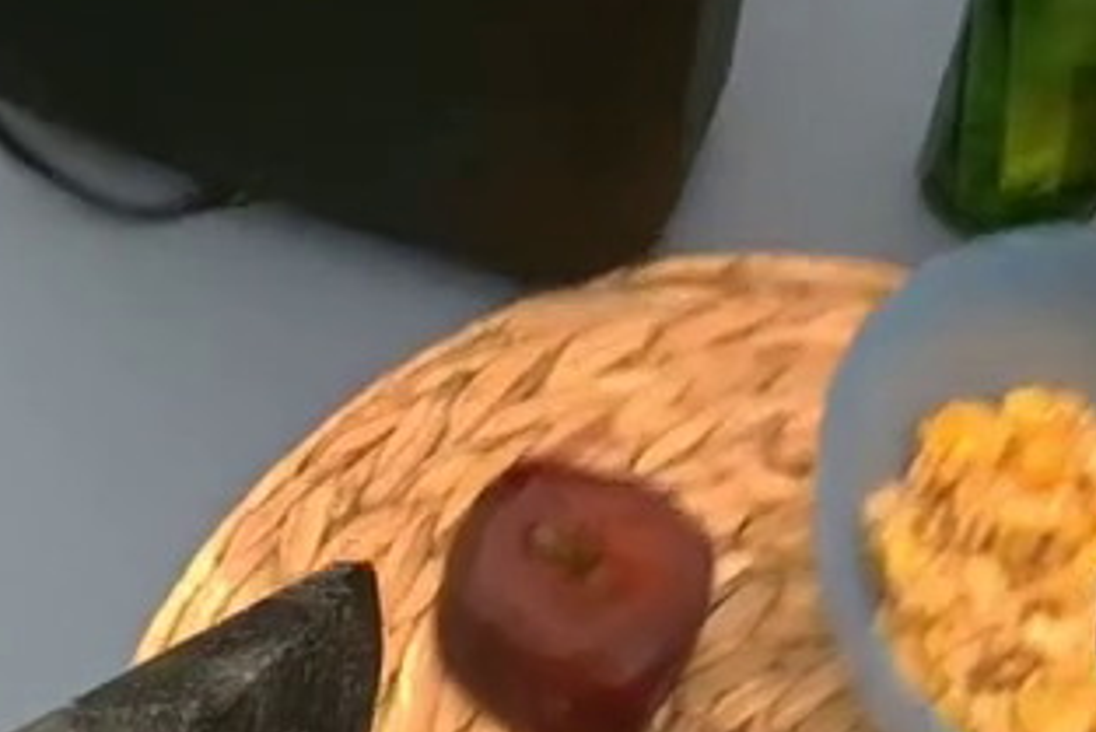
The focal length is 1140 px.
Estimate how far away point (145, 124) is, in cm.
34.5
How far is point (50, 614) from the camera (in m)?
0.29
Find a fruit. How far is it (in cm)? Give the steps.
Location: (576, 590)
Edge pixels: (447, 566), (690, 646)
Apparent span = √((690 − 447)² + (646 − 566)²) = 256 px
Actual span ≈ 5.2 cm
Distance from the camera = focal length × actual span / apparent span = 1140 × 5.2 / 256 = 23.2 cm
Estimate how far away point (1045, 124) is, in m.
0.35
